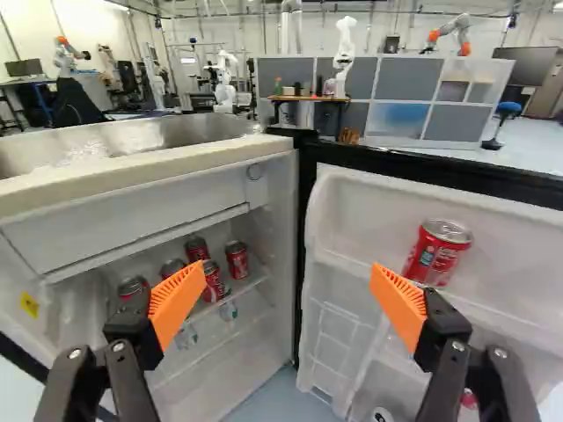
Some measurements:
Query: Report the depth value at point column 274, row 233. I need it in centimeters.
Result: around 52.0 centimeters
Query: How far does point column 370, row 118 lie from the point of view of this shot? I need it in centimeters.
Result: around 326.7 centimeters
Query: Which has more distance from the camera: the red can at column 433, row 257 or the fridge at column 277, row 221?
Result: the fridge
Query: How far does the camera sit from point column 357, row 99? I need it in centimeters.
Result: around 314.4 centimeters
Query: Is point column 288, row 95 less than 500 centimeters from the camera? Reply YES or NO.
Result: YES
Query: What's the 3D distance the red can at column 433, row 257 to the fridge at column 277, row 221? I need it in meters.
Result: around 0.305 meters
